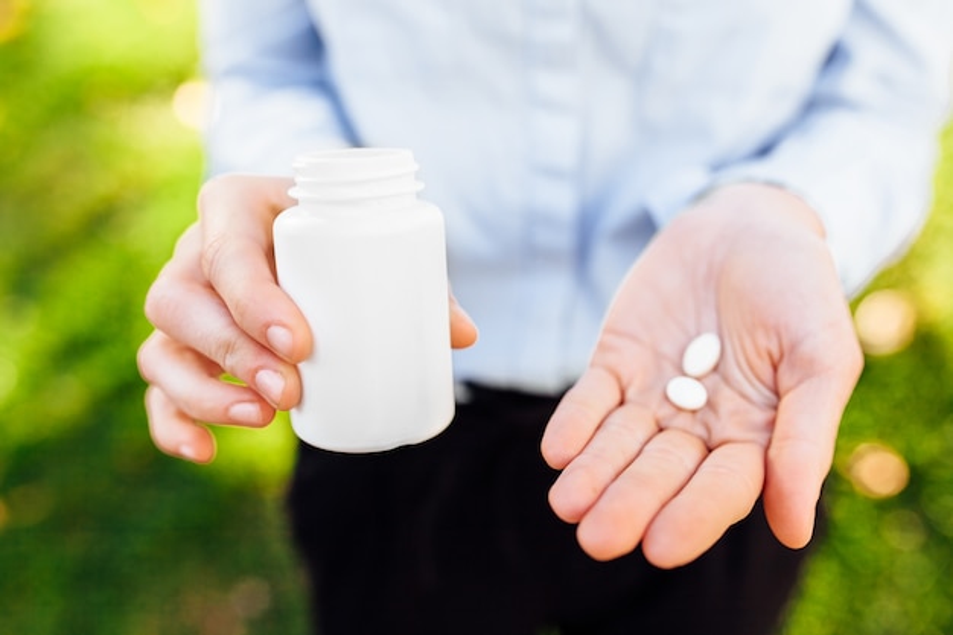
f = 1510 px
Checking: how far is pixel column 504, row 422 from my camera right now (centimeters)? about 56.5 cm
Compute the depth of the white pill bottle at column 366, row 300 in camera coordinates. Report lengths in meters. about 0.446 m
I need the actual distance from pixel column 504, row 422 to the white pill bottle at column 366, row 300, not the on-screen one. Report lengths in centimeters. about 13.4 cm
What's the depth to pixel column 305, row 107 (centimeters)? about 56.2 cm
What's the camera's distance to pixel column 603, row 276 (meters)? about 0.554 m
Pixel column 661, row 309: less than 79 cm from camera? yes
